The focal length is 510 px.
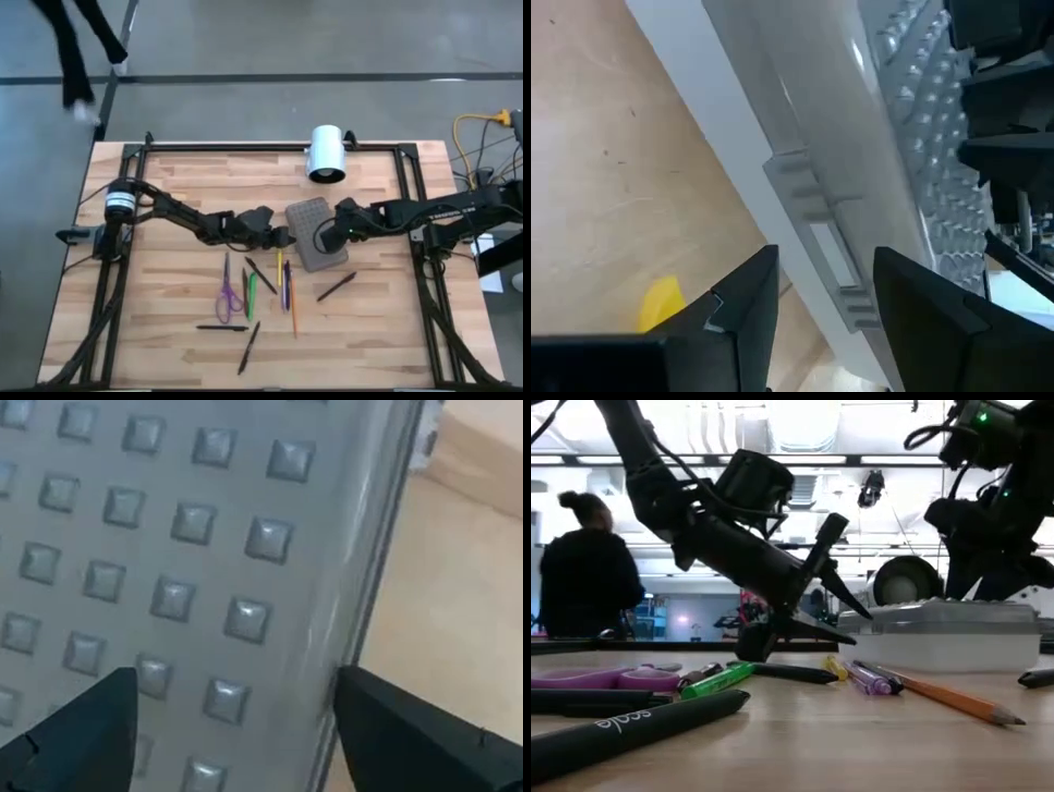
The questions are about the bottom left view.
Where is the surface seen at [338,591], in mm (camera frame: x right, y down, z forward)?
(16, -1, 114)

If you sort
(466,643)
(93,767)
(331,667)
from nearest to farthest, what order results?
(93,767), (331,667), (466,643)

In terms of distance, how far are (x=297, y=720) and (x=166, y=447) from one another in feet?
0.228

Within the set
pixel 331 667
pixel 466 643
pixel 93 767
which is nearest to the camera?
pixel 93 767

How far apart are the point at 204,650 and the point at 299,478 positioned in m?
0.044

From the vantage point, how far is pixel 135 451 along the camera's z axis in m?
0.122

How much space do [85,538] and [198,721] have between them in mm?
52

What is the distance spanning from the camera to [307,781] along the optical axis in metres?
0.113

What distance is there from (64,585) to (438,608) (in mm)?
109

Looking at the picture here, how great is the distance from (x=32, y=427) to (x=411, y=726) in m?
0.111

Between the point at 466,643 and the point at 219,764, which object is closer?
the point at 219,764

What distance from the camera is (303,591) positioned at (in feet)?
0.372

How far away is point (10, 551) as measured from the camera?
0.124 m

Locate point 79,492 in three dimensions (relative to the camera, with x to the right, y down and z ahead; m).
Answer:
(-0.045, -0.025, 0.122)

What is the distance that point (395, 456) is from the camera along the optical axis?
0.395 ft

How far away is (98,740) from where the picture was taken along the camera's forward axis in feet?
0.231

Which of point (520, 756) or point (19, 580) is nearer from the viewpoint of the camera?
point (520, 756)

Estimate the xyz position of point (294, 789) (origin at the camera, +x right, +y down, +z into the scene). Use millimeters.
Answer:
(7, 42, 112)

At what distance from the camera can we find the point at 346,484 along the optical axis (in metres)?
0.115

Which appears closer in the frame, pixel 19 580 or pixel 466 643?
pixel 19 580

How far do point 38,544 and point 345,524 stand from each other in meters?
0.074

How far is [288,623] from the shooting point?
4.46 inches

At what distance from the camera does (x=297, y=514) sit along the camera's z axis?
0.116 metres
